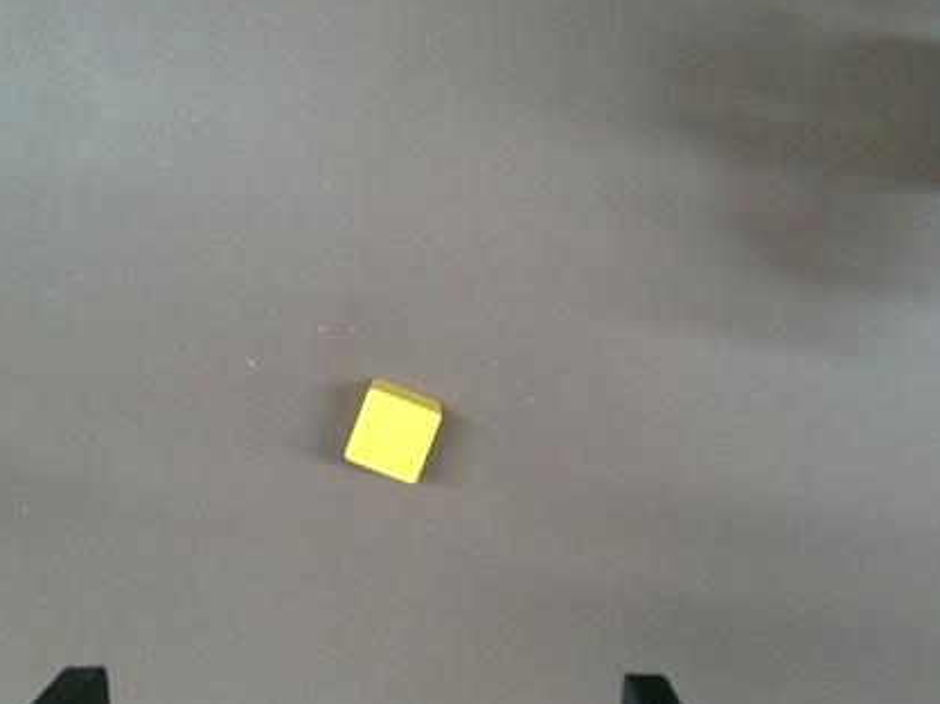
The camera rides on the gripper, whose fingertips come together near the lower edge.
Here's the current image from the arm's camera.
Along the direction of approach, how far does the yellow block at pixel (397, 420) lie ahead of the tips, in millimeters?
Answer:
approx. 392 millimeters
